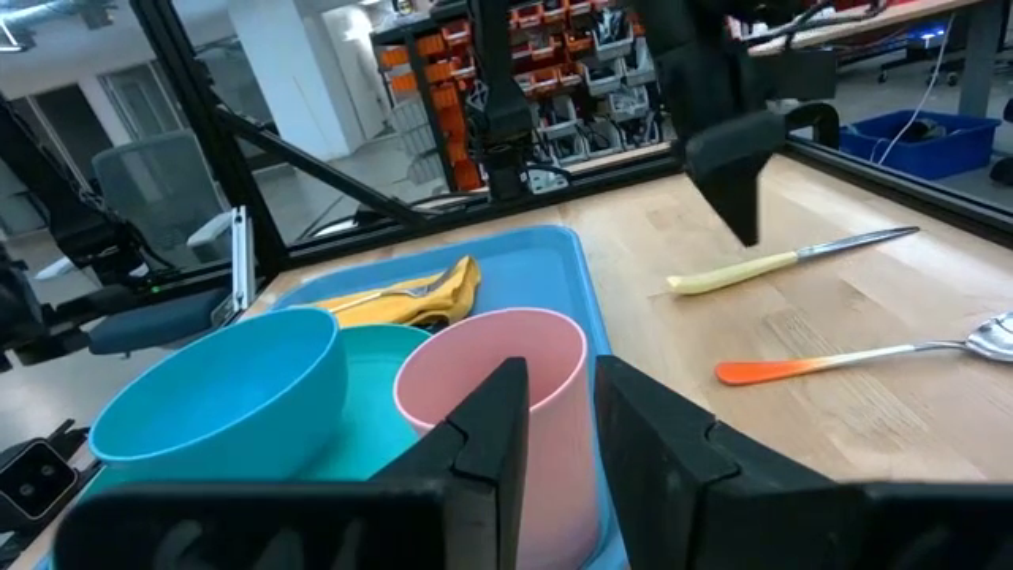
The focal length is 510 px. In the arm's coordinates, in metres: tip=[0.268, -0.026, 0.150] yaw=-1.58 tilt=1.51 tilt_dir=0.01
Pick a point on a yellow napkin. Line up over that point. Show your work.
Yellow napkin: pixel (445, 306)
Going straight down, the gripper lands: below the picture
Gap right in the picture ≈ -0.097 m
Gap up in the picture ≈ 0.306 m
Picture right, in the arm's axes = (cos(yaw), sin(yaw)) = (cos(-1.58), sin(-1.58)) = (-0.009, -1.000)
Picture up, in the arm's axes = (-sin(yaw), cos(yaw)) = (1.000, -0.009)
Move = gap right × picture right + gap up × picture up = -0.097 × (-0.009, -1.000) + 0.306 × (1.000, -0.009) = (0.307, 0.094) m
Goal = tip + move = (0.268, -0.026) + (0.307, 0.094) = (0.575, 0.068) m
Length of the move = √(0.307² + 0.094²) = 0.321 m
Lined up to begin with (within 0.02 m)? 0.321 ≥ 0.02, so no
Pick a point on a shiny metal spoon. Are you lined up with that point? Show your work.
Shiny metal spoon: pixel (990, 341)
Going straight down, the gripper lands: below the picture
Gap right in the picture ≈ 0.226 m
Gap up in the picture ≈ 0.149 m
Picture right, in the arm's axes = (cos(yaw), sin(yaw)) = (cos(-1.58), sin(-1.58)) = (-0.009, -1.000)
Picture up, in the arm's axes = (-sin(yaw), cos(yaw)) = (1.000, -0.009)
Move = gap right × picture right + gap up × picture up = 0.226 × (-0.009, -1.000) + 0.149 × (1.000, -0.009) = (0.147, -0.227) m
Goal = tip + move = (0.268, -0.026) + (0.147, -0.227) = (0.415, -0.253) m
Length of the move = √(0.147² + (-0.227)²) = 0.270 m
Lined up (within 0.02 m)? 0.270 ≥ 0.02, so no
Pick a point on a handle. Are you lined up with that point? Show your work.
Handle: pixel (698, 284)
Going straight down, the gripper lands: below the picture
Gap right in the picture ≈ 0.111 m
Gap up in the picture ≈ 0.282 m
Picture right, in the arm's axes = (cos(yaw), sin(yaw)) = (cos(-1.58), sin(-1.58)) = (-0.009, -1.000)
Picture up, in the arm's axes = (-sin(yaw), cos(yaw)) = (1.000, -0.009)
Move = gap right × picture right + gap up × picture up = 0.111 × (-0.009, -1.000) + 0.282 × (1.000, -0.009) = (0.281, -0.114) m
Goal = tip + move = (0.268, -0.026) + (0.281, -0.114) = (0.549, -0.140) m
Length of the move = √(0.281² + (-0.114)²) = 0.303 m
Lined up (within 0.02 m)? 0.303 ≥ 0.02, so no
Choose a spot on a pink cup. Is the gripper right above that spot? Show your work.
Pink cup: pixel (532, 333)
Going straight down, the gripper lands: below the picture
Gap right in the picture ≈ -0.013 m
Gap up in the picture ≈ 0.115 m
Picture right, in the arm's axes = (cos(yaw), sin(yaw)) = (cos(-1.58), sin(-1.58)) = (-0.009, -1.000)
Picture up, in the arm's axes = (-sin(yaw), cos(yaw)) = (1.000, -0.009)
Move = gap right × picture right + gap up × picture up = -0.013 × (-0.009, -1.000) + 0.115 × (1.000, -0.009) = (0.115, 0.012) m
Goal = tip + move = (0.268, -0.026) + (0.115, 0.012) = (0.383, -0.014) m
Length of the move = √(0.115² + 0.012²) = 0.116 m
Lined up (within 0.02 m)? 0.116 ≥ 0.02, so no
